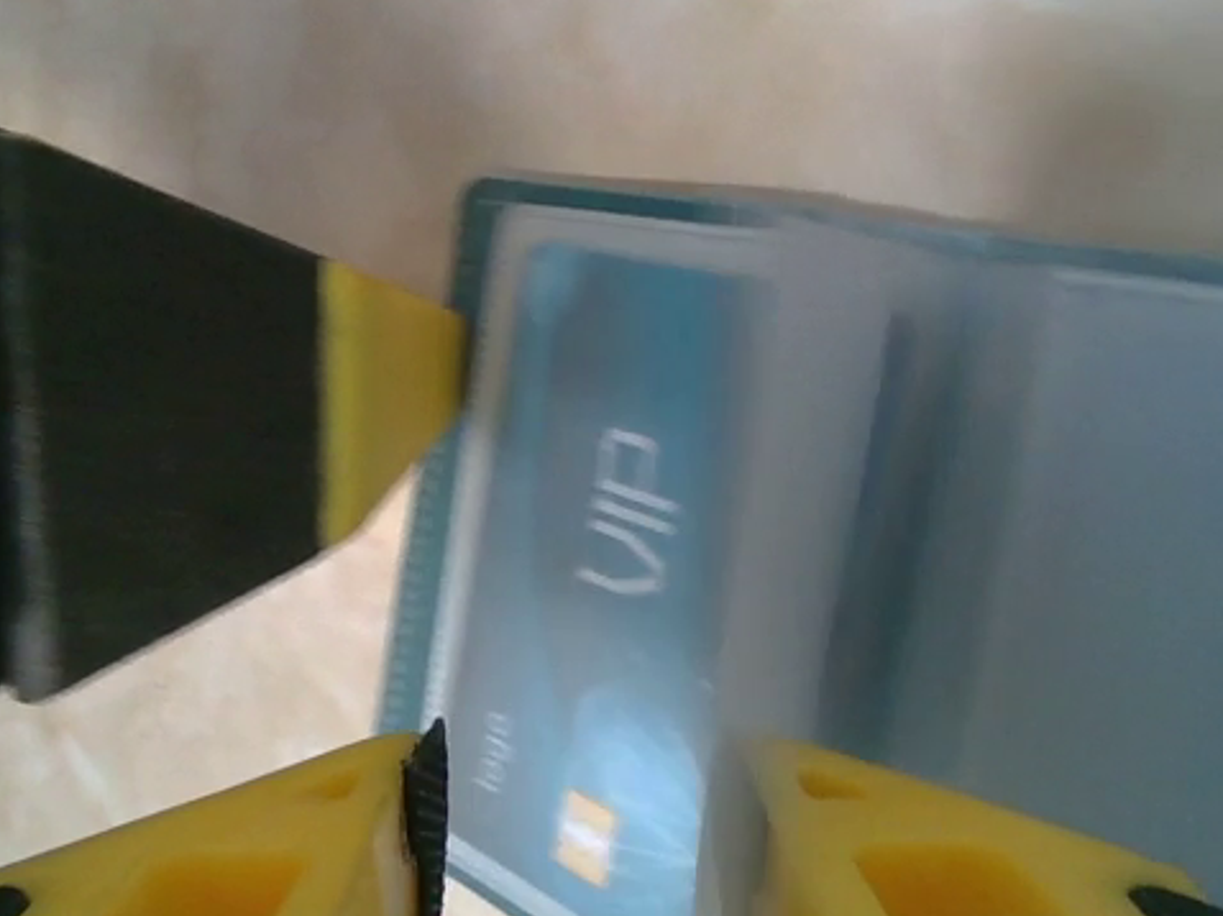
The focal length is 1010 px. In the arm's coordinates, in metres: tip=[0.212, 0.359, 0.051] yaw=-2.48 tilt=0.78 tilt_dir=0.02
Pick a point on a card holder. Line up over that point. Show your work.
Card holder: at (1188, 548)
Spot straight below the gripper: (728, 707)
Error right in the picture ≈ 0.044 m
Error up in the picture ≈ 0.021 m
Picture right, in the arm's axes = (cos(yaw), sin(yaw)) = (cos(-2.48), sin(-2.48)) = (-0.789, -0.614)
Picture up, in the arm's axes = (-sin(yaw), cos(yaw)) = (0.614, -0.789)
Move = error right · picture right + error up · picture up = 0.044 · (-0.789, -0.614) + 0.021 · (0.614, -0.789) = (-0.022, -0.044) m
Target = tip + move = (0.212, 0.359) + (-0.022, -0.044) = (0.190, 0.315) m
Distance to move = √((-0.022)² + (-0.044)²) = 0.049 m
Lined up before the move (within 0.02 m)? 0.049 ≥ 0.02, so no
